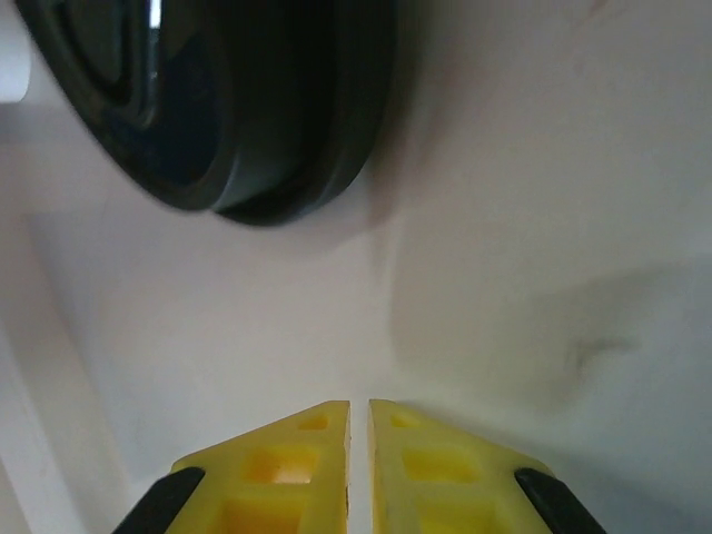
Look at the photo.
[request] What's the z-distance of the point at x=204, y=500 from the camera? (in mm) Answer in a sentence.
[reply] Along the camera's viewing axis, the point at x=204, y=500 is 57 millimeters out.
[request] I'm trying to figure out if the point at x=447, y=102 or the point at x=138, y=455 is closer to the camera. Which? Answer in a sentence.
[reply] Looking at the point at x=447, y=102 and the point at x=138, y=455, what sits nearer the lens is the point at x=447, y=102.
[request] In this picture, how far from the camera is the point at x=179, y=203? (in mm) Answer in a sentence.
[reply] From the viewpoint of this photo, the point at x=179, y=203 is 84 millimeters away.
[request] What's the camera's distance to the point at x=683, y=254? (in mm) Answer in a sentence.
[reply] Measured from the camera, the point at x=683, y=254 is 57 millimeters away.
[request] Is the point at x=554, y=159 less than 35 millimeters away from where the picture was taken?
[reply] Nope
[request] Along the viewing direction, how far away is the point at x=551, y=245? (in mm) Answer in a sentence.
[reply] The camera sees the point at x=551, y=245 at a depth of 67 millimeters.
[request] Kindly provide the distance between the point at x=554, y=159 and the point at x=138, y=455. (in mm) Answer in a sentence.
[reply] In the real scene, the point at x=554, y=159 and the point at x=138, y=455 are separated by 217 millimeters, point to point.
